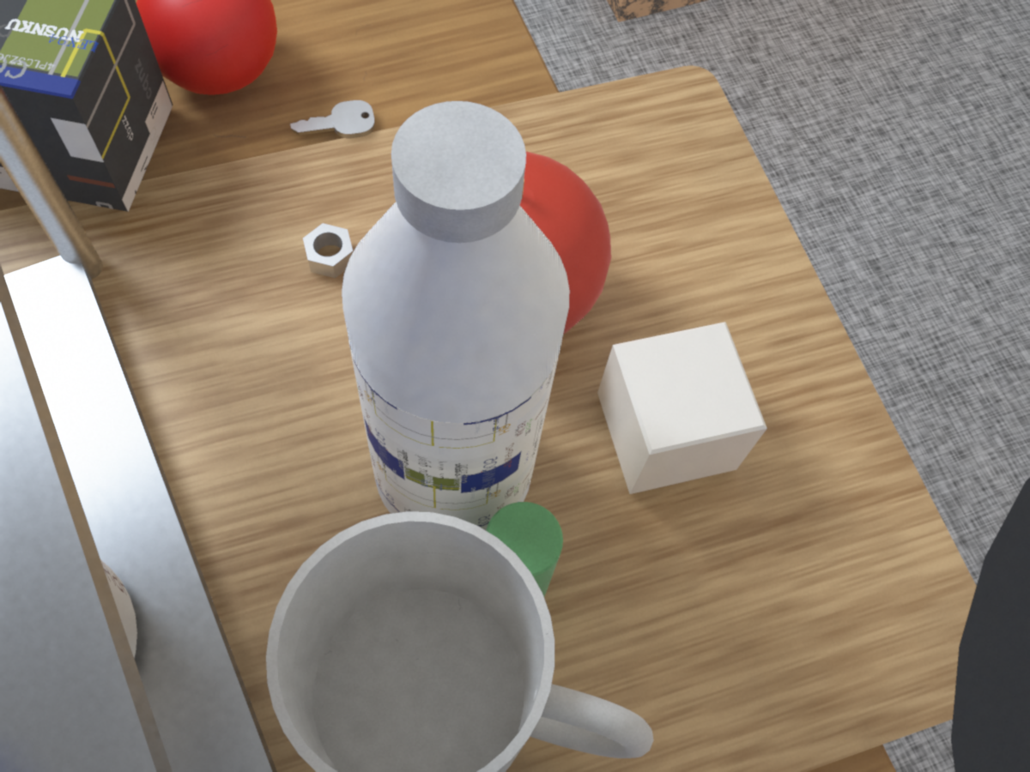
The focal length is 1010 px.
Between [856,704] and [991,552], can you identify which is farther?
[856,704]

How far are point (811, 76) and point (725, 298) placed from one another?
4.708ft

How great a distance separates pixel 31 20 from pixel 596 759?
0.35 meters

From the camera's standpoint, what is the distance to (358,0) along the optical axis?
0.51m

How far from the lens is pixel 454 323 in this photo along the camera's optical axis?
0.822 feet

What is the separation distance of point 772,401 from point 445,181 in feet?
0.80

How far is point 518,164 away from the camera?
0.22m

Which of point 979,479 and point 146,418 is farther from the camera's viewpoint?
point 979,479

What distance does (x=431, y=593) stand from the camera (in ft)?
1.23

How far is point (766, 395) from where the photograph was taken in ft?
1.39

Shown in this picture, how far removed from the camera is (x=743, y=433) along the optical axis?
14.46 inches

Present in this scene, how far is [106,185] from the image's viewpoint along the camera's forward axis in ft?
1.40

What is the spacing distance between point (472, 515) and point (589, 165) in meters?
0.19

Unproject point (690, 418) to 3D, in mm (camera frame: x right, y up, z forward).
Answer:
(64, -12, 367)

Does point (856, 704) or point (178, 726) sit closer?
point (178, 726)

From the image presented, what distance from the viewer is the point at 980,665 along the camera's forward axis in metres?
0.12

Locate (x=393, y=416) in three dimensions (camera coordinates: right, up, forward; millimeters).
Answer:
(-35, -9, 292)
